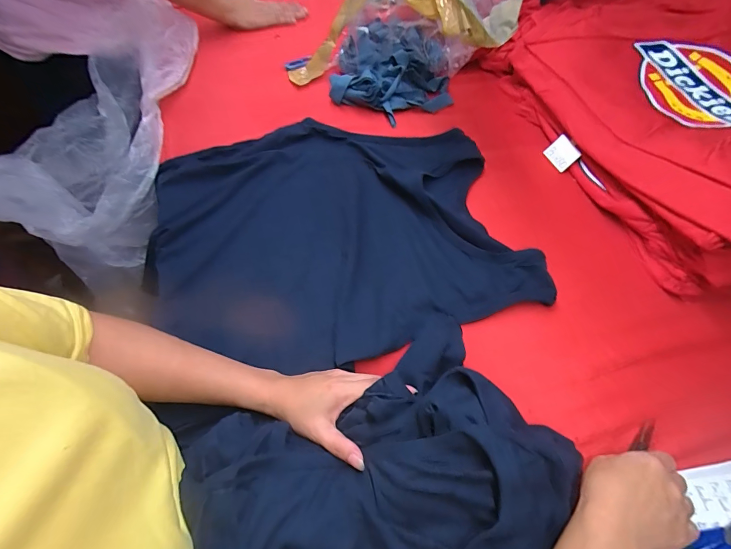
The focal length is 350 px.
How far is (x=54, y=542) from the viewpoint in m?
0.174

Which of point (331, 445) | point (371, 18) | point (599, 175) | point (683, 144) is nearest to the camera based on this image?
point (331, 445)

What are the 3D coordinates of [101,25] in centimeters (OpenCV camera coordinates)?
(-52.2, -49.1, 69.5)

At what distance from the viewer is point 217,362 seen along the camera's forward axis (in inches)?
15.29

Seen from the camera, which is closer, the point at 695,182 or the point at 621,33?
the point at 695,182

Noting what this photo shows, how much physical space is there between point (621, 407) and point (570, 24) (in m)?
0.615

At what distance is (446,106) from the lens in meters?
0.695

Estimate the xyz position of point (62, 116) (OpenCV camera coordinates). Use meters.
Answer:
(-0.654, -0.342, 0.759)

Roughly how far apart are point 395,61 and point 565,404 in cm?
63.2

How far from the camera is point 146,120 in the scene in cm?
57.5

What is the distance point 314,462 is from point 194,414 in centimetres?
15.4

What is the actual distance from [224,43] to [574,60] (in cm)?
68.0

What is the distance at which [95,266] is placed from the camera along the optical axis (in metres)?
0.744

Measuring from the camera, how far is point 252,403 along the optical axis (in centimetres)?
37.2

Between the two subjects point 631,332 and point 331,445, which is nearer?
point 331,445

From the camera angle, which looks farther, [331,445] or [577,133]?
[577,133]

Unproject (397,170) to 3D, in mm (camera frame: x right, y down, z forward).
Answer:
(54, -174, 589)

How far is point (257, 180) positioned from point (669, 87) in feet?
2.195

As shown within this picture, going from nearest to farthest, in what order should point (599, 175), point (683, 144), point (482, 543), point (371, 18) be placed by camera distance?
point (482, 543), point (683, 144), point (599, 175), point (371, 18)

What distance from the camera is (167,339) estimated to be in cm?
38.1

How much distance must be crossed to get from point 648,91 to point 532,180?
20.6 cm

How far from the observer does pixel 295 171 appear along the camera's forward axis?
0.583 meters

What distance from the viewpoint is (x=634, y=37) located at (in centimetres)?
58.8
